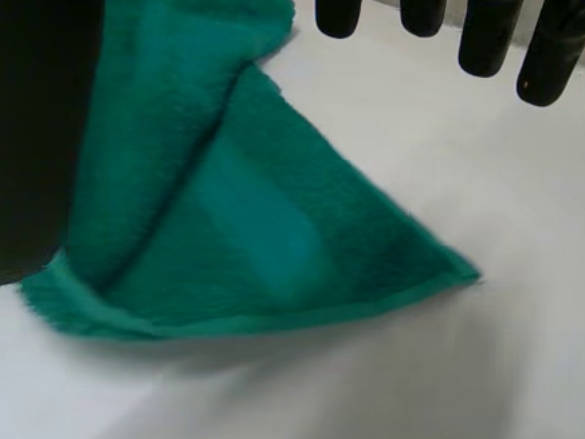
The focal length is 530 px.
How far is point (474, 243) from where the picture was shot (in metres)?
0.27

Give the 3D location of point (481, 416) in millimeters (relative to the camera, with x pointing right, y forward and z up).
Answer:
(67, 185, -70)

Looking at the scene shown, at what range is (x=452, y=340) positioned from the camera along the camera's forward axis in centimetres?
21.3

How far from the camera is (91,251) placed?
0.733ft

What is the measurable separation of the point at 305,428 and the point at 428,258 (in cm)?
11.1

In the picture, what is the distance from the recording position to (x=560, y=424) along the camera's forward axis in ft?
0.61

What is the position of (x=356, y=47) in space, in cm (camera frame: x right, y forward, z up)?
(6.2, 50.9, 16.6)

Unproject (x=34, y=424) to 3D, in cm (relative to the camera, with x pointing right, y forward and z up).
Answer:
(-7.8, 16.3, -6.2)

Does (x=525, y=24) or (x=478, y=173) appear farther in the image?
(x=525, y=24)

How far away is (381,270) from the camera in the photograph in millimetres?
240

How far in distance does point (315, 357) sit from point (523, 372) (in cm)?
8.3

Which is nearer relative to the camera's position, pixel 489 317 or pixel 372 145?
pixel 489 317

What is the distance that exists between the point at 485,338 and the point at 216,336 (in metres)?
0.11

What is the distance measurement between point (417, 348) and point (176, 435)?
9.7cm

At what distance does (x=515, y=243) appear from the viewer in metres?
0.28

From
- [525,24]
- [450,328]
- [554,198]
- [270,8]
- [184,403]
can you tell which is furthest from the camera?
[525,24]

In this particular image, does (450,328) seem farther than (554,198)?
No

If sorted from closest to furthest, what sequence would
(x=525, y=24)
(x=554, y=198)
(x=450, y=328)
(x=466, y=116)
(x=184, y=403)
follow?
(x=184, y=403), (x=450, y=328), (x=554, y=198), (x=466, y=116), (x=525, y=24)

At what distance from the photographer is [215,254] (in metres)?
0.24

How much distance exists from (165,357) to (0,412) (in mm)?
52

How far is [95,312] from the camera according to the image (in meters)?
0.19

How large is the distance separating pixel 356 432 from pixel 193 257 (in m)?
0.10

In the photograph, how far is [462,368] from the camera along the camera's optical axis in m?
0.20
